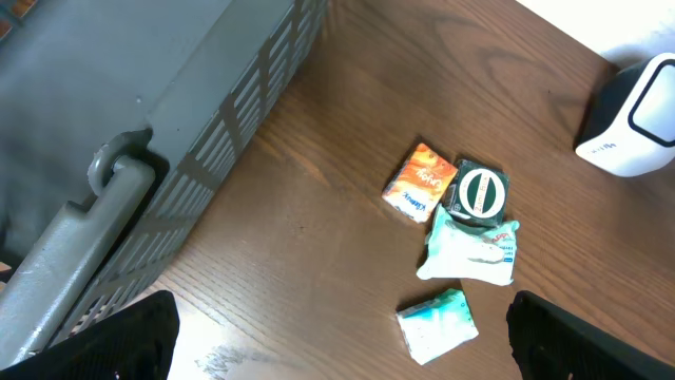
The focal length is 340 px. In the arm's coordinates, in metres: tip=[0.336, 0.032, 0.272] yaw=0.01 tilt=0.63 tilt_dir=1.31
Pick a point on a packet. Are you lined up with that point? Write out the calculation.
Packet: at (471, 251)
Spot straight below the gripper: (289, 260)
Offset right in the picture ~ 0.191 m
Offset up in the picture ~ 0.011 m
Picture right, in the arm's axes = (cos(yaw), sin(yaw)) = (cos(0.01), sin(0.01)) = (1.000, 0.010)
Picture up, in the arm's axes = (-sin(yaw), cos(yaw)) = (-0.010, 1.000)
Move = offset right * picture right + offset up * picture up = 0.191 * (1.000, 0.010) + 0.011 * (-0.010, 1.000) = (0.191, 0.013) m
New position = tip + move = (0.336, 0.032) + (0.191, 0.013) = (0.527, 0.045) m
Length of the move = sqrt(0.191**2 + 0.013**2) = 0.191 m
Lined up (within 0.02 m)? 0.191 >= 0.02, so no
